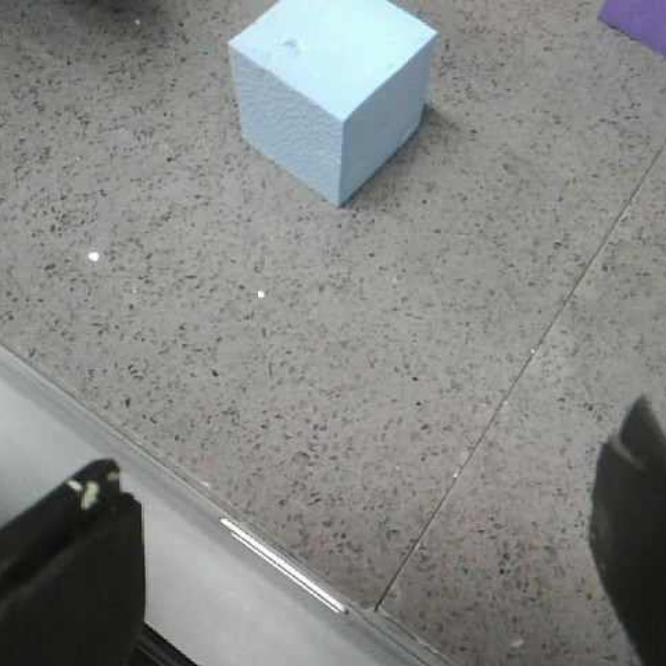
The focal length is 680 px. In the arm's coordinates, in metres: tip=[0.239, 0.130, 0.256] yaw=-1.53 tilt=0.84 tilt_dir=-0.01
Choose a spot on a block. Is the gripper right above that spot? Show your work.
Block: pixel (329, 72)
Where the gripper would land: (346, 592)
Gap right in the picture ≈ -0.006 m
Gap up in the picture ≈ 0.180 m
Picture right, in the arm's axes = (cos(yaw), sin(yaw)) = (cos(-1.53), sin(-1.53)) = (0.041, -0.999)
Picture up, in the arm's axes = (-sin(yaw), cos(yaw)) = (0.999, 0.041)
Move = gap right * picture right + gap up * picture up = -0.006 * (0.041, -0.999) + 0.180 * (0.999, 0.041) = (0.180, 0.013) m
Goal = tip + move = (0.239, 0.130) + (0.180, 0.013) = (0.419, 0.143) m
Distance to move = sqrt(0.180^2 + 0.013^2) = 0.180 m
Lined up (within 0.02 m)? 0.180 >= 0.02, so no
